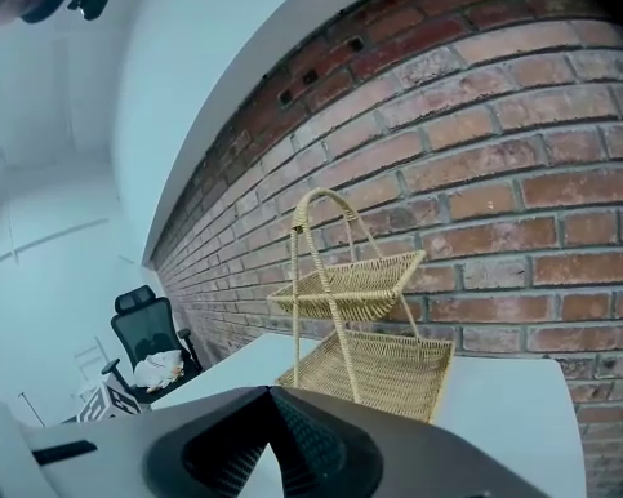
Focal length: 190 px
Question: How much more distant from the viewpoint is point (163, 316) than point (207, 164)? Report lengths in cm. Roughly is fine. Return JSON.
Answer: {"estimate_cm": 50}

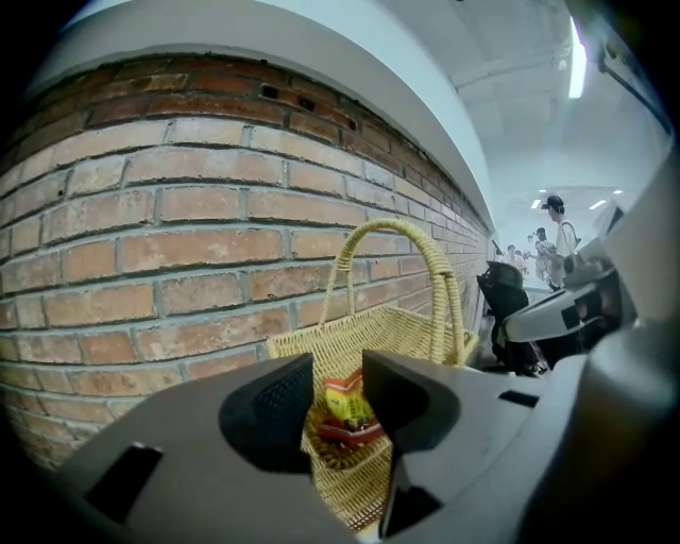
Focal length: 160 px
Question: How much more distant from the viewpoint is point (408, 182) than point (236, 262)? Report lengths in cm. Roughly is fine. Return JSON.
Answer: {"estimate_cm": 24}

